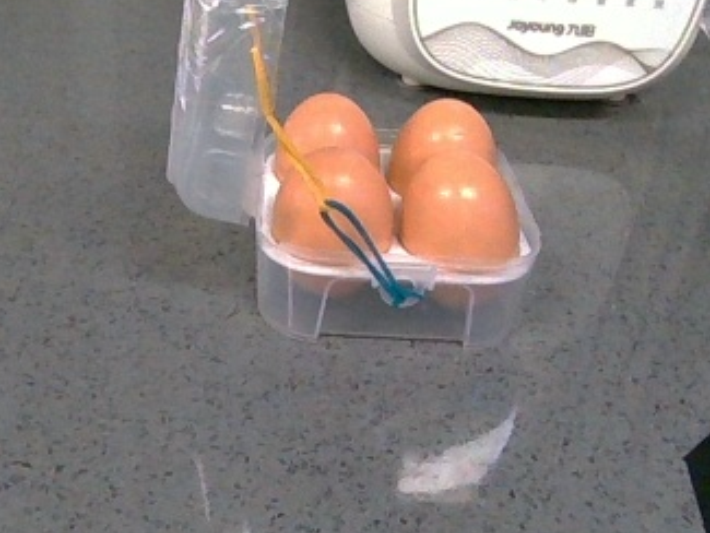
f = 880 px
I'd like the distance from the camera to pixel <22, 116>. Answer in mm. -> Roughly 449 millimetres
Compute the depth of pixel <328, 20> in camera coordinates. Answer in mm. -> Roughly 634 millimetres
which one is more distant pixel <304, 178> or pixel <630, 55> -> Pixel <630, 55>
Between pixel <630, 55> and pixel <540, 197>, what's the distance (mm)? -> Roughly 110 millimetres
Depth estimate for pixel <540, 197>, please. Answer in mm. -> Roughly 427 millimetres
Estimate the distance between the camera and pixel <145, 119>. Answer in mm. -> Roughly 460 millimetres
I want to know how far pixel <1, 114> is from pixel <145, 119>. Answer in mm. -> Roughly 77 millimetres
